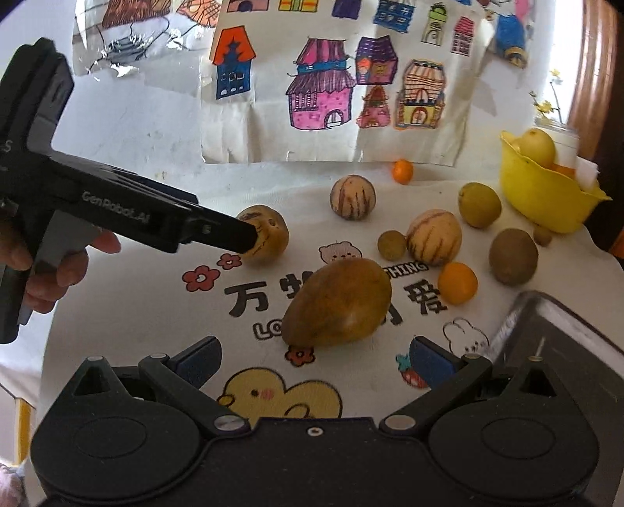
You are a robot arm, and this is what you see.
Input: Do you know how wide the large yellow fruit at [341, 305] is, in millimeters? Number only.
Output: 62
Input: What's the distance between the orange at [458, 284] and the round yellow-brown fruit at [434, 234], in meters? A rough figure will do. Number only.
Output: 0.05
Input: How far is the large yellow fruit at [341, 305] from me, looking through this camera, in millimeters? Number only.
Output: 162
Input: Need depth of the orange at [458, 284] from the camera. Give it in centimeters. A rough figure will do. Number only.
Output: 21
